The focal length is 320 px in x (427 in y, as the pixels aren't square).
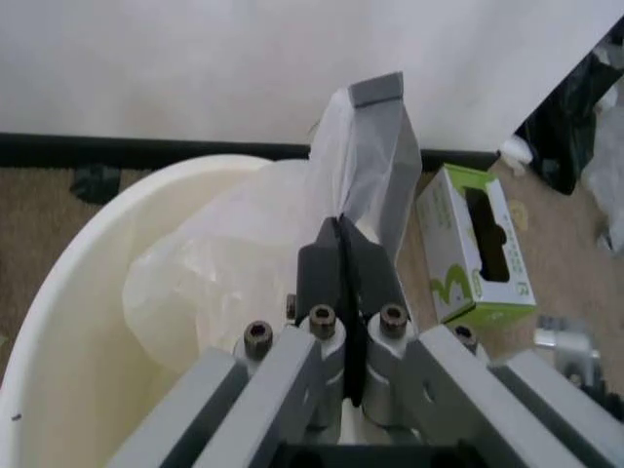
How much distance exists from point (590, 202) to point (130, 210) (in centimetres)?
111.5

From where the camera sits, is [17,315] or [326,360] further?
[17,315]

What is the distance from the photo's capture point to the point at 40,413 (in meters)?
0.184

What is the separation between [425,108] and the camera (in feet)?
1.911

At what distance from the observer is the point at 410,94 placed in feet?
1.788

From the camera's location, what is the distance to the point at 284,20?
1.316 ft

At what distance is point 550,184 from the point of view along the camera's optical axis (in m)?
0.838

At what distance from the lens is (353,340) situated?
9.9cm

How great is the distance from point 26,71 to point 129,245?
0.294m

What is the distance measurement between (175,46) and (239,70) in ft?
0.271

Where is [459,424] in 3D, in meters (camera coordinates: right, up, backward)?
(0.032, -0.030, -0.067)

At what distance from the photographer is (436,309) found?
0.597 metres

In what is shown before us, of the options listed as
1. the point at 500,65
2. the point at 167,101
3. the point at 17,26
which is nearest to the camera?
the point at 17,26

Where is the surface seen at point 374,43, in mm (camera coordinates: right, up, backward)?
(93, 209, -455)

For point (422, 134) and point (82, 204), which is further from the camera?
point (422, 134)

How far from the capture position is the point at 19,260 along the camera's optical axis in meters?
0.428

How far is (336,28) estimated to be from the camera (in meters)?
0.426

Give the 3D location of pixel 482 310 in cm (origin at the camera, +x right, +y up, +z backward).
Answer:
(28.9, -9.2, -53.1)

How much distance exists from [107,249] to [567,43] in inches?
28.12

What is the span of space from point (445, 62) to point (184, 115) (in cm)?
41.4

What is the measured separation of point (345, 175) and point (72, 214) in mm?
484

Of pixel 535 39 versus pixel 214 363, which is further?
pixel 535 39

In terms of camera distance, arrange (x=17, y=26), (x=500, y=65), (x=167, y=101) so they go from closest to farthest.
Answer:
1. (x=17, y=26)
2. (x=167, y=101)
3. (x=500, y=65)
